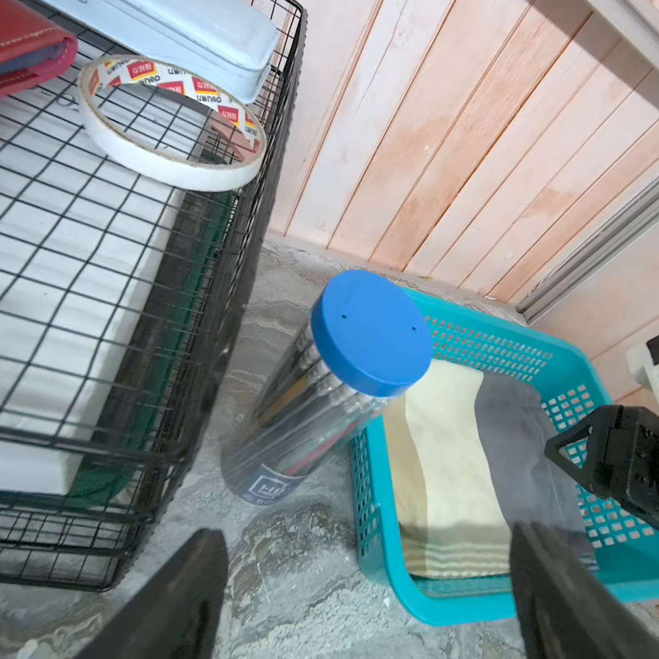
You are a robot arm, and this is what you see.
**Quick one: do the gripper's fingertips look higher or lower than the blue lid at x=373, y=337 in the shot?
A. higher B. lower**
B. lower

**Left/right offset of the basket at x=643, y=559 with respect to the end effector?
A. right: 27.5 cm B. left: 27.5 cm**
A. right: 27.5 cm

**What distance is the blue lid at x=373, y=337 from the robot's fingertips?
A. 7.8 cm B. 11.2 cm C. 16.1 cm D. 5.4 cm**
B. 11.2 cm

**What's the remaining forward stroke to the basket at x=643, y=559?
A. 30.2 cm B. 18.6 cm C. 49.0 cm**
B. 18.6 cm

